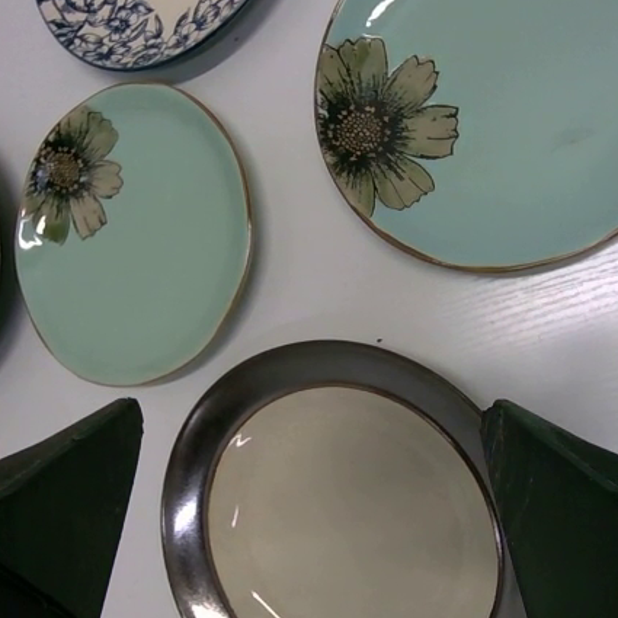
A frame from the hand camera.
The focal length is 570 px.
Q1. Because of the patterned plate at <127, 22>, which side of the frame is the risky lane, left or right?
A1. left

Q2. The mint-green plate at <133, 247> never gets reached by a sideways scan starting at the image centre if the scan goes which way, left or right?
A2. right

Q3. Should the camera pan right to bring the mint-green plate at <133, 247> to the centre of the shot?
A3. no

